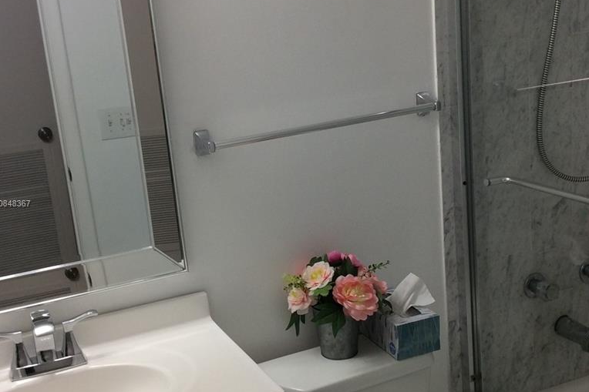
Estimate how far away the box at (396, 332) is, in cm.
217.9
